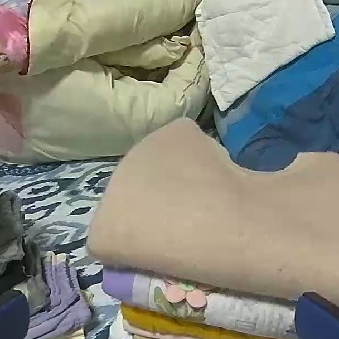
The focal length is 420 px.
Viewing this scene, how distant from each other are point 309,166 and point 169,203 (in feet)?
0.644

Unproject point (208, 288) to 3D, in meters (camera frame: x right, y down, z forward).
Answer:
(0.031, 0.093, 0.316)

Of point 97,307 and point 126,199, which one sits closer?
point 126,199

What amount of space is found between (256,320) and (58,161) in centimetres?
65.2

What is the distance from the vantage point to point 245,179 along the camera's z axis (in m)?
0.412

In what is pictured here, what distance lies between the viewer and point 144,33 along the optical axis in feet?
2.433

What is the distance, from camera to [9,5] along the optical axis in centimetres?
65.2

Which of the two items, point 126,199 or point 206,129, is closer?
point 126,199

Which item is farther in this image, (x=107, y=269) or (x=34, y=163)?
(x=34, y=163)

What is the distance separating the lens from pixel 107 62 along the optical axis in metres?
0.760

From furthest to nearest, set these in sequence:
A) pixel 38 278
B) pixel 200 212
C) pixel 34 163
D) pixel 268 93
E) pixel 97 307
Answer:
pixel 34 163 → pixel 268 93 → pixel 97 307 → pixel 38 278 → pixel 200 212

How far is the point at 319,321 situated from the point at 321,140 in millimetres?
599

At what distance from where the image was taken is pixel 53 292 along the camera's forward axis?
0.451 m

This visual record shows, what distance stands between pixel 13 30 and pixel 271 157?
0.487 meters

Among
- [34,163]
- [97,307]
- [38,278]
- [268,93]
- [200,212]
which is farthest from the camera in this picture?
[34,163]

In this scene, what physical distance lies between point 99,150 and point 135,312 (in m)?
0.495

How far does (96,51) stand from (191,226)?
488 millimetres

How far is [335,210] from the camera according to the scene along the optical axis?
0.336 metres

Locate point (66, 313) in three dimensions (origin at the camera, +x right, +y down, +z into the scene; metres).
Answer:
(-0.117, 0.162, 0.444)

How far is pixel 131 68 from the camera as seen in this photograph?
79.4cm

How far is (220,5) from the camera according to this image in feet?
2.572

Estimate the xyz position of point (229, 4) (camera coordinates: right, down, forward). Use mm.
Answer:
(119, -330, 780)

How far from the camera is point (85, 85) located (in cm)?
72.2
